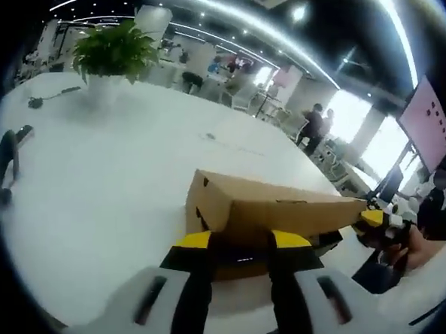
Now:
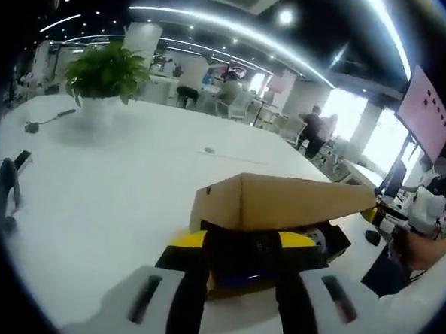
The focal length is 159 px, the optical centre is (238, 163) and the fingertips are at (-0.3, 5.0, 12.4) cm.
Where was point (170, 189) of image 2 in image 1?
[169, 170]
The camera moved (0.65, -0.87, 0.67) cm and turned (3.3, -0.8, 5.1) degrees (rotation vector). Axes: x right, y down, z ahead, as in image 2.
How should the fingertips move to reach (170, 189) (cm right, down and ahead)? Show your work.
Same point in image 1: (169, 170)
Lens distortion: small
Without the rotation = (169, 170) rotated by (-3.3, 0.8, -5.1) degrees = (173, 185)
Parallax in y = 185 − 189 = -4 px, too small to triangulate
Depth by eye ≈ 34.2 cm
Right of the camera ≈ -15.9 cm
Down from the camera ≈ 6.1 cm
Offset = (right, down, depth) − fingertips = (-15.9, 6.1, 34.2) − (-0.3, 5.0, 12.4) = (-15.6, 1.1, 21.8) cm
If I closed now, would that point be between the fingertips? no
